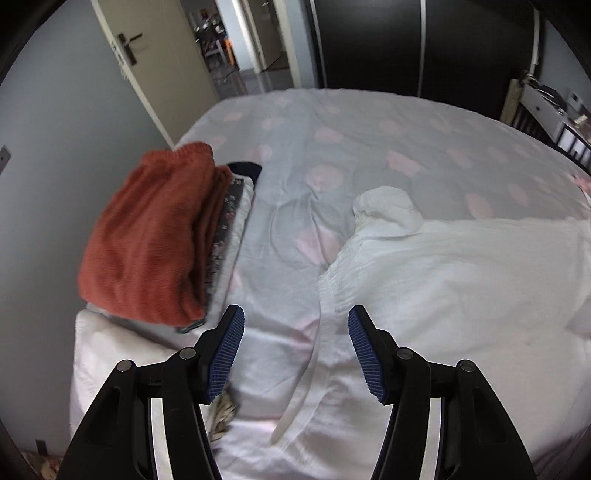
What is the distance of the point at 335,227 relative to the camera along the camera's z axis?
38.1 centimetres

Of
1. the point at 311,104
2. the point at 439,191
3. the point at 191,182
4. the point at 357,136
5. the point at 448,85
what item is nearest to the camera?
the point at 191,182

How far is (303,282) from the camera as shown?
34.6 centimetres

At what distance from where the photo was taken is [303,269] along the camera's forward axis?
35.6cm

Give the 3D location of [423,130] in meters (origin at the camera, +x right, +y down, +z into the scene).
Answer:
(0.342, -0.327, 0.483)

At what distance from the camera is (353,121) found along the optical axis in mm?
526

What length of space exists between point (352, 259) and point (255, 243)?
166 mm

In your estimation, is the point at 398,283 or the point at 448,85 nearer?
the point at 398,283

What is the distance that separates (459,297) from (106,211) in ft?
2.00

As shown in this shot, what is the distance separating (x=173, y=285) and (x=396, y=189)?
1.317 ft

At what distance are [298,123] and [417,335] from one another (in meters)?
0.56

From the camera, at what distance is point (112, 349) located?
257 mm

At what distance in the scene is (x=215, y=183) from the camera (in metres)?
0.37

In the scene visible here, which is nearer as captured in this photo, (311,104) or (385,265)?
(385,265)

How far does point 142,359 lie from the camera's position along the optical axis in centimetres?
25.8

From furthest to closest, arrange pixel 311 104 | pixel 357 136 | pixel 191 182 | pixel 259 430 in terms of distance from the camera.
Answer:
pixel 311 104
pixel 357 136
pixel 191 182
pixel 259 430

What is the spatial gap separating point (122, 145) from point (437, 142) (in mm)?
1778

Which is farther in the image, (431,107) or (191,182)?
(431,107)

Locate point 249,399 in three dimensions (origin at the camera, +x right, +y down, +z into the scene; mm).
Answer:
(-68, 212, 275)

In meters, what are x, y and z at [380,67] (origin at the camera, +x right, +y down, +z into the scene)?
(0.514, -1.140, 0.995)

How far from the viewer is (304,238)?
38.0 centimetres

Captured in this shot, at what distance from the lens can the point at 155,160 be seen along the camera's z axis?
1.123ft

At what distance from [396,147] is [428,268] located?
0.30m
